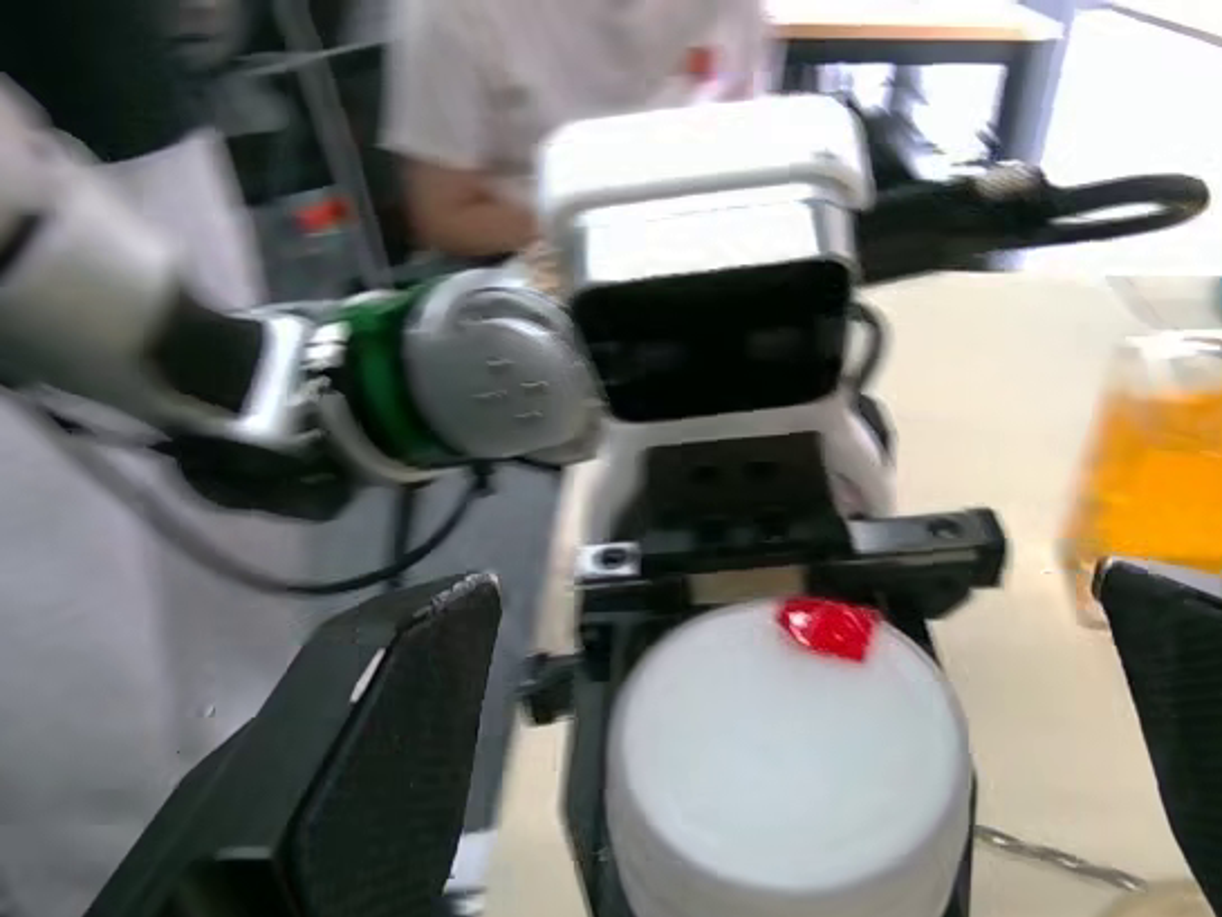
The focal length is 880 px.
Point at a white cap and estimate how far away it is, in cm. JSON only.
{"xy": [790, 783], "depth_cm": 8.1}
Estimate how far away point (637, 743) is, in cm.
8.4
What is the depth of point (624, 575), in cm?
14.6
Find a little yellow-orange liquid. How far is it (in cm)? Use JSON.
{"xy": [1193, 454], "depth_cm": 32.1}
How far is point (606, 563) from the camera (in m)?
0.15
